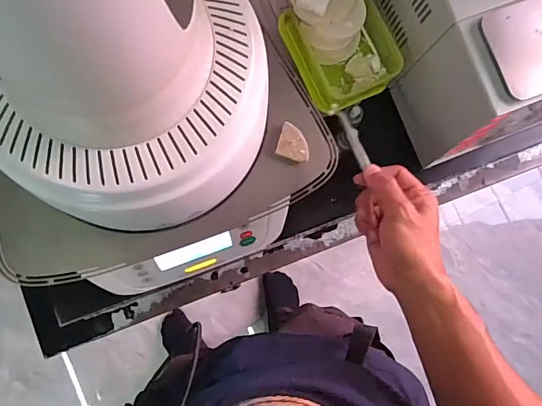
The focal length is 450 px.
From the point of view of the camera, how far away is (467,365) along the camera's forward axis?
389 millimetres

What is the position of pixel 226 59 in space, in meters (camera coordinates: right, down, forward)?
(-0.036, -0.115, 0.358)

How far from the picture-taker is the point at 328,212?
686mm

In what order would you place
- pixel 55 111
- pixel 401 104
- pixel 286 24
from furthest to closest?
pixel 401 104 → pixel 286 24 → pixel 55 111

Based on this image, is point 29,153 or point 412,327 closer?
point 29,153

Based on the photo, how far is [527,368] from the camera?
4.564 ft

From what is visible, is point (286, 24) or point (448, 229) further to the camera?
point (448, 229)

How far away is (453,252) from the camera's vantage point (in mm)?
1475

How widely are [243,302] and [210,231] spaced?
91.6 cm

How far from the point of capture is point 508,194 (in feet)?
4.863

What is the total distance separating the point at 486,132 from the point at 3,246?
2.012 feet

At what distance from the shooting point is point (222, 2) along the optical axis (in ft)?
1.196

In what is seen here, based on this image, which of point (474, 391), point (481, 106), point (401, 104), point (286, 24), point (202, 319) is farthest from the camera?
point (202, 319)

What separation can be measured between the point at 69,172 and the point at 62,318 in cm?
34.3

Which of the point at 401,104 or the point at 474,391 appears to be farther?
the point at 401,104

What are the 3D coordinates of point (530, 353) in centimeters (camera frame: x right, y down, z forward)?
(82.9, 48.2, 141.9)

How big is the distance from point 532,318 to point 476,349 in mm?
1266

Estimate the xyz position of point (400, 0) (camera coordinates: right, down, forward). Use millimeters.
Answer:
(160, -251, 552)

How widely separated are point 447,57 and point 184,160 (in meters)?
0.335

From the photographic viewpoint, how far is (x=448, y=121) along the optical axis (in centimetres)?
54.6

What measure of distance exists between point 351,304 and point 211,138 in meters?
1.138

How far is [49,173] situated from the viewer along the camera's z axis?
1.105 ft

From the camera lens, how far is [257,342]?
0.525 meters
